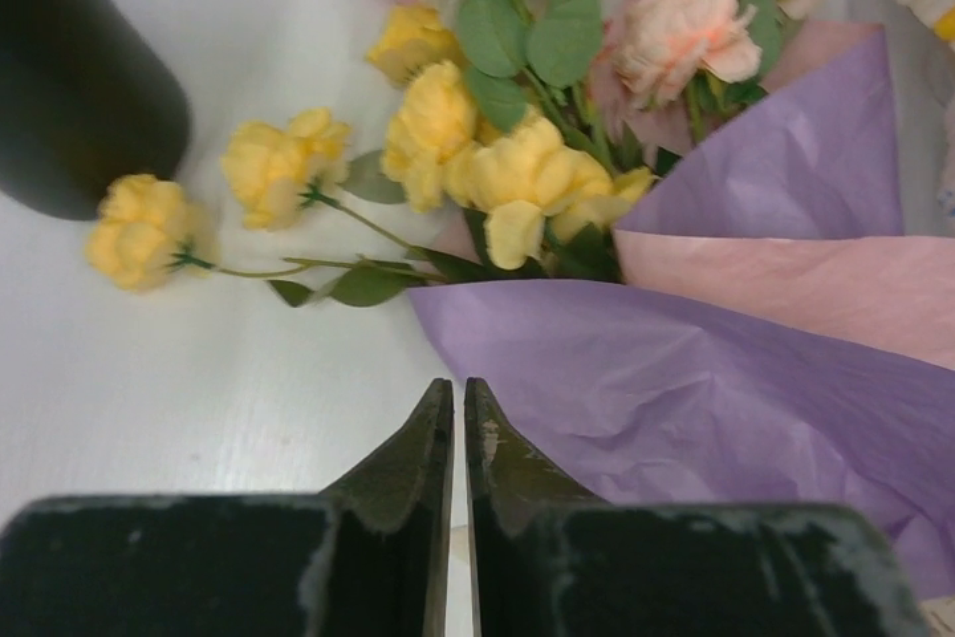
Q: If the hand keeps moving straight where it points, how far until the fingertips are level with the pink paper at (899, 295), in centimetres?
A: about 7.6 centimetres
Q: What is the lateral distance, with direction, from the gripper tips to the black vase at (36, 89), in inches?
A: left by 5.9 inches
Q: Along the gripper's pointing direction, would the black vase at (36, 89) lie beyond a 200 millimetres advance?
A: no
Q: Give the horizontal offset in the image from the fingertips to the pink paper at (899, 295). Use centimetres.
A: right by 18.3 centimetres
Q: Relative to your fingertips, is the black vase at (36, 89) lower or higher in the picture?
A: higher
